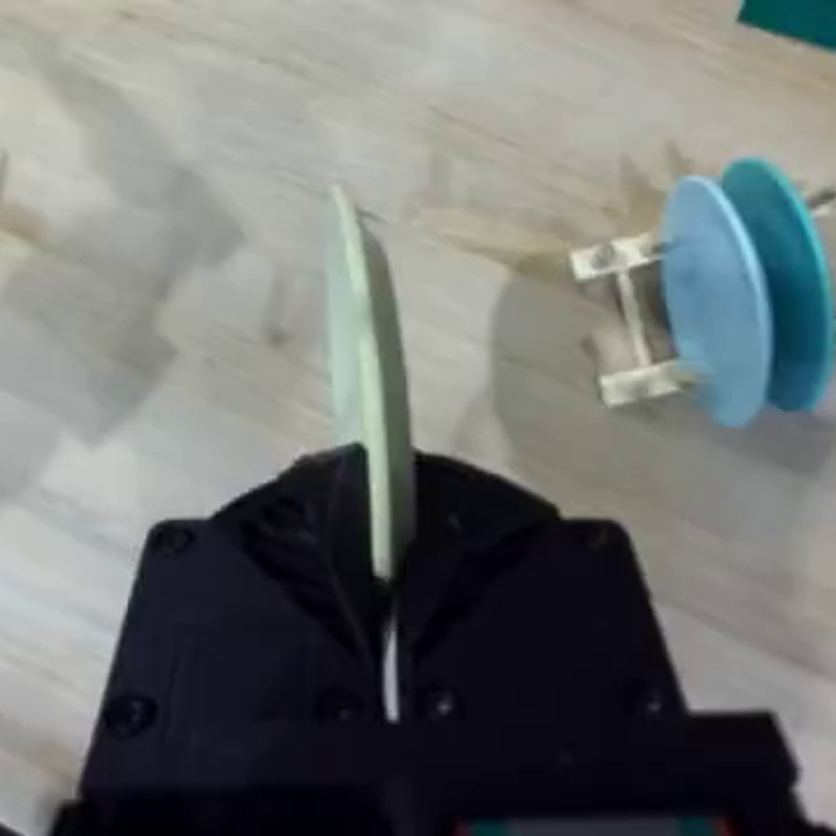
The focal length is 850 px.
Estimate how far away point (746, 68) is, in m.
0.431
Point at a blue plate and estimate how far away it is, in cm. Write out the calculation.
Pixel: (711, 265)
Edges: (690, 176), (743, 424)
Span in the image = √((743 - 690)² + (424 - 176)²) = 254 px
Physical span ≈ 10.9 cm
Depth = focal length × physical span / span in the image = 850 × 10.9 / 254 = 36.5 cm
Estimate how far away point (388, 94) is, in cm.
46.8
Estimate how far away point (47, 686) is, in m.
0.536
